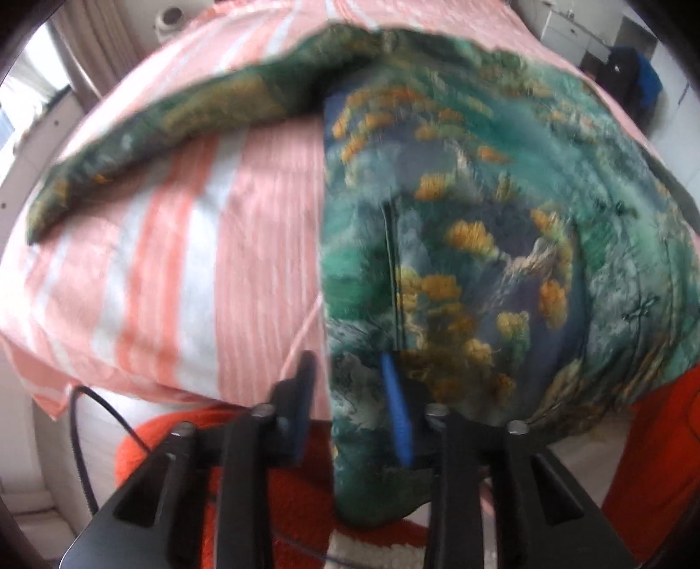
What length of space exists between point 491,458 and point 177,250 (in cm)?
19.9

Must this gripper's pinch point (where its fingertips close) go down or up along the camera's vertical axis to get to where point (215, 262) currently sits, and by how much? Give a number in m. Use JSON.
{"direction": "up", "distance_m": 0.052}

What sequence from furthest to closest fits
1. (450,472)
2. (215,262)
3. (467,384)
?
(215,262)
(467,384)
(450,472)

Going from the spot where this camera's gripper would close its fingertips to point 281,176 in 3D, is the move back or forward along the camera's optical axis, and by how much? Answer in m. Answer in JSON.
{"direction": "forward", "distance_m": 0.046}

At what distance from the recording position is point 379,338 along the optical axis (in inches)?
4.60

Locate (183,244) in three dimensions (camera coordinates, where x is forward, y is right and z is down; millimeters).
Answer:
(158, -110, -32)

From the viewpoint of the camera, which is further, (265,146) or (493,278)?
(265,146)

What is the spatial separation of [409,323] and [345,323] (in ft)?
0.092

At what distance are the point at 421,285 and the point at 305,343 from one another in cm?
6.6

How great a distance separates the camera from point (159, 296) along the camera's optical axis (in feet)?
0.481

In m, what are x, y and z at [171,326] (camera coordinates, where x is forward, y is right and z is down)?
(0.141, -0.107, 0.021)

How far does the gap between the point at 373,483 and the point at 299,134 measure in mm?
240

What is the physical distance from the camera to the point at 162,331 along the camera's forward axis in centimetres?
13.9

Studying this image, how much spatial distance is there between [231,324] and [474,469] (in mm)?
133

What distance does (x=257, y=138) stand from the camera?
19.3 centimetres

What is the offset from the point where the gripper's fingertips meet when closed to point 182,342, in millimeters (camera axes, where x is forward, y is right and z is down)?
(8, -96, -5)

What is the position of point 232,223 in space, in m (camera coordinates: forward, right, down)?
(0.162, -0.074, -0.044)

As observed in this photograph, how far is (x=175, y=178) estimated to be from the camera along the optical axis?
7.14 inches

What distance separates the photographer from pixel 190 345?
0.451 feet

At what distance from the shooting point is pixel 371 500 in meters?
0.100

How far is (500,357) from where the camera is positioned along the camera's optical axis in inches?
4.60

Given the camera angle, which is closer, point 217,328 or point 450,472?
point 450,472

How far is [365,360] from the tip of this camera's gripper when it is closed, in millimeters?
18

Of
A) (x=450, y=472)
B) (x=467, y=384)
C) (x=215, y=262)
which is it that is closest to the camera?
(x=450, y=472)

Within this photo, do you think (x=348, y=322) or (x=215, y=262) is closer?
(x=348, y=322)

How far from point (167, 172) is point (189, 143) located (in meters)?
0.038

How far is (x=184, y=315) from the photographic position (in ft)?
0.469
